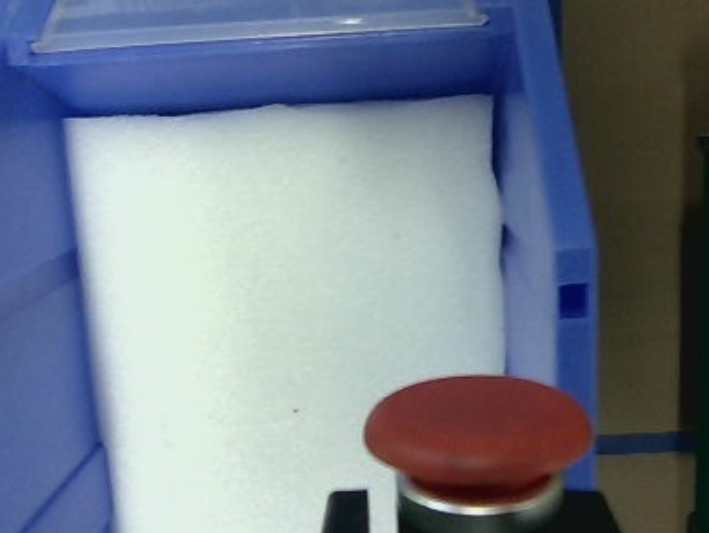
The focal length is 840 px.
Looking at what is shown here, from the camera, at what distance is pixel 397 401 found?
0.169 meters

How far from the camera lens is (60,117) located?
337mm

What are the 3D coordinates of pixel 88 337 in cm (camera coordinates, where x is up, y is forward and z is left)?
(-2.9, 35.7, 10.9)

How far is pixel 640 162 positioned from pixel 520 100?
11.1 centimetres

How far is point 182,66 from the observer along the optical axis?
30.7 centimetres

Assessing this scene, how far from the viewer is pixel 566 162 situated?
246mm

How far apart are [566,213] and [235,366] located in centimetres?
17.2

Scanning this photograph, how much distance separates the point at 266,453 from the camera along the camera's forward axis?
0.363 m

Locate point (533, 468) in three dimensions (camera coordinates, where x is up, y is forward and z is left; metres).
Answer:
(-0.036, 0.150, -0.032)

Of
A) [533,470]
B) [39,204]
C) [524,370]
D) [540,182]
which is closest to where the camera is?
[533,470]

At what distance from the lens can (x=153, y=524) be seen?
1.225 feet

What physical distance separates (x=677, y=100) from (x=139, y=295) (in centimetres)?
24.2

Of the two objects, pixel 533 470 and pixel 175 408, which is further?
pixel 175 408

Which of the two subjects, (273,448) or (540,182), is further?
(273,448)

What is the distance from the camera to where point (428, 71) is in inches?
12.35

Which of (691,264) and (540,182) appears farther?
(691,264)

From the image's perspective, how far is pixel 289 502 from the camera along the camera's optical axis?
0.368m

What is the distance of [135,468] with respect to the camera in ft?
1.208

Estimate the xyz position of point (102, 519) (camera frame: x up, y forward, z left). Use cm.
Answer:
(-10.5, 36.2, 10.4)

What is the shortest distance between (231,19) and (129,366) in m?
0.151

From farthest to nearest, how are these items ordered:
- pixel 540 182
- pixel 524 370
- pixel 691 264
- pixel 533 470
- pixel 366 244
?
pixel 691 264
pixel 366 244
pixel 524 370
pixel 540 182
pixel 533 470

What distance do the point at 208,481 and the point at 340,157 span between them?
0.491 feet

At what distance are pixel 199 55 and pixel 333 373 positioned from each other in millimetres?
139
